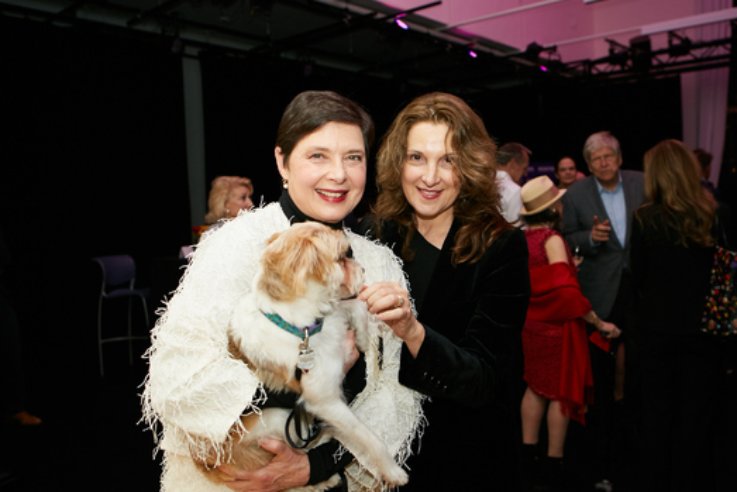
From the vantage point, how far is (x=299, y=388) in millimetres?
1353

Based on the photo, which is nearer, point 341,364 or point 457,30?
point 341,364

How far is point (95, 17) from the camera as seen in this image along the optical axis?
8.09 metres

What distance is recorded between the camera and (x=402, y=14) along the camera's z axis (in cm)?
791

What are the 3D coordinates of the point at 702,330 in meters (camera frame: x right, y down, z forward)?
(1.84, 0.47, 2.85)

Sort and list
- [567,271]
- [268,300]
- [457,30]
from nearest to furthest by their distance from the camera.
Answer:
[268,300]
[567,271]
[457,30]

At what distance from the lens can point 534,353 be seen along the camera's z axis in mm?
3588

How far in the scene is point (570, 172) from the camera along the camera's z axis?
7396mm

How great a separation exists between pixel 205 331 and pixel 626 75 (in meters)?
13.3

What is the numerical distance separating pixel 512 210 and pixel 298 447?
3.51m

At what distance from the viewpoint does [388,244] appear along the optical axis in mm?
1791

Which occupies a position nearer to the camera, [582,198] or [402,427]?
[402,427]

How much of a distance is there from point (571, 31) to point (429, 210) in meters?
13.8

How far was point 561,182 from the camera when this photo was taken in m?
7.56

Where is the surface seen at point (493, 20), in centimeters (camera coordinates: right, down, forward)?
(283, -509, 1166)

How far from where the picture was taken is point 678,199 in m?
2.97

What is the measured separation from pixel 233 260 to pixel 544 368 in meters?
2.79

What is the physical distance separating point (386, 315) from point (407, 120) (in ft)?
2.55

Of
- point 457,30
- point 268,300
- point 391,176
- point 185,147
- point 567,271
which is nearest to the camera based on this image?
point 268,300

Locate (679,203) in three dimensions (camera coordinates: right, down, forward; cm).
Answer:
(178, -24, 295)

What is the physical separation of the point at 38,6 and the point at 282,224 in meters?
8.22

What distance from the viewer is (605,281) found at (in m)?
4.11

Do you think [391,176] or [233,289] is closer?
[233,289]
